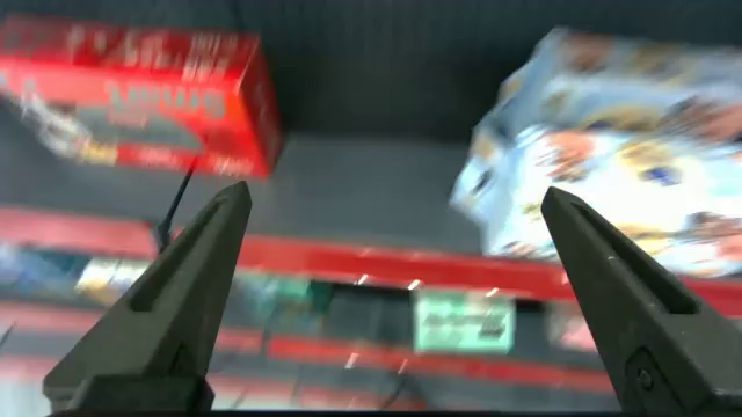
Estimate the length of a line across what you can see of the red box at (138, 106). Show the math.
Physical size ≈ 14.0 cm
Endpoints: (134, 166), (145, 29)
Size in the image = √((145 - 134)² + (166 - 29)²) = 137 px
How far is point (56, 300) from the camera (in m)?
0.709
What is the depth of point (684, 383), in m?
0.070
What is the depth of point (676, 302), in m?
0.084
